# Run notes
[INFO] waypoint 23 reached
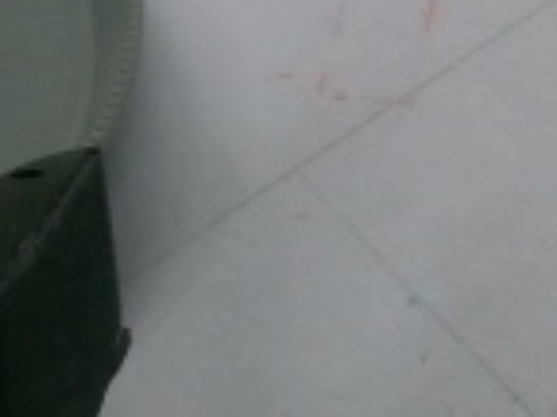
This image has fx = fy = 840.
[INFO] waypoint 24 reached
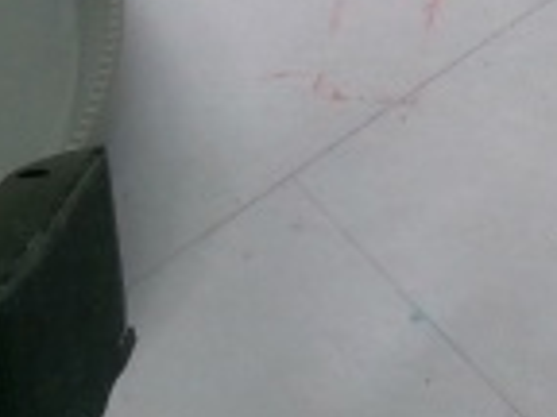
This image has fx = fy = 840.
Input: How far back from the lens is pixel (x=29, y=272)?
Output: 8.3 cm
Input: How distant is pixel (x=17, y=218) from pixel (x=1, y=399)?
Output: 2.2 cm
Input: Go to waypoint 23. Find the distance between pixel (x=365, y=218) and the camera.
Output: 18.2 cm
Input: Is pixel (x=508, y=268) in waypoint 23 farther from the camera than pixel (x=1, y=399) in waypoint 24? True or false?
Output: True
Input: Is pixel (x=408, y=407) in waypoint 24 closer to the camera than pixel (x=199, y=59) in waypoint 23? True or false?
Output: True
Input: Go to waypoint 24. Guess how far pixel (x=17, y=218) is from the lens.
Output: 9.2 cm
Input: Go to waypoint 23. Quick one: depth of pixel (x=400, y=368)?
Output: 16.1 cm
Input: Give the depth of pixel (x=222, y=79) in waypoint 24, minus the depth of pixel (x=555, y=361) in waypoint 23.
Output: 3.8 cm
